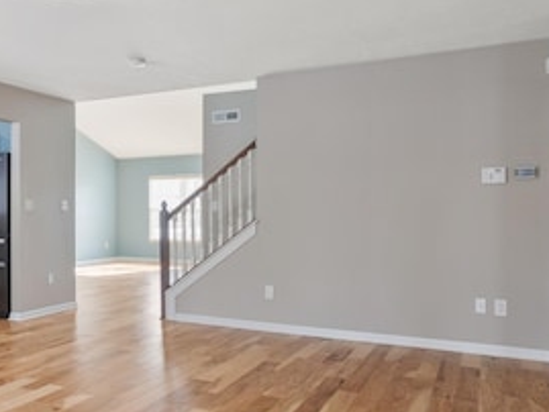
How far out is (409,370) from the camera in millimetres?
4318

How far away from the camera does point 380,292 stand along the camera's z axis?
5191mm

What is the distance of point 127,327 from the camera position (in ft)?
17.7

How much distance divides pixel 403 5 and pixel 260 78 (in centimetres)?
188

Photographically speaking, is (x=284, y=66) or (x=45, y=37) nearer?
(x=45, y=37)

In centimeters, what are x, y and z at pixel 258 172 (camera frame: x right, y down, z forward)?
(-19, -31, 551)

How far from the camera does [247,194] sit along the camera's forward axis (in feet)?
19.5

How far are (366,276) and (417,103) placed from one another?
1.47m

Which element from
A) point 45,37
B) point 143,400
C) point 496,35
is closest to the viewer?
point 143,400

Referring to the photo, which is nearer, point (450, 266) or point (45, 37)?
point (45, 37)

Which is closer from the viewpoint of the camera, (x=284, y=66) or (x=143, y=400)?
(x=143, y=400)

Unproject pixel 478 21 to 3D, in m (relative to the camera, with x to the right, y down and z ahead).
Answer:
(1.29, -1.22, 4.33)

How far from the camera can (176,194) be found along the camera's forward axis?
12822 millimetres

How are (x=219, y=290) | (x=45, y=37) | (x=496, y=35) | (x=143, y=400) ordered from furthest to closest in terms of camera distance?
(x=219, y=290), (x=496, y=35), (x=45, y=37), (x=143, y=400)

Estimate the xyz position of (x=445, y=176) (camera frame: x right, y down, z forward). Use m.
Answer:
(1.28, -0.23, 5.05)

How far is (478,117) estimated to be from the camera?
4991 millimetres

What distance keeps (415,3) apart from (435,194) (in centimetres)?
171

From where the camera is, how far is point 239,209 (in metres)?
5.95

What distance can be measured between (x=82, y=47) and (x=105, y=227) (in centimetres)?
868

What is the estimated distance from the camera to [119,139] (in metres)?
12.0

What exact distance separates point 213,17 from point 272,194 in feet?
6.62

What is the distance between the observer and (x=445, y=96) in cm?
507

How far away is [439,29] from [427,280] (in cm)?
193
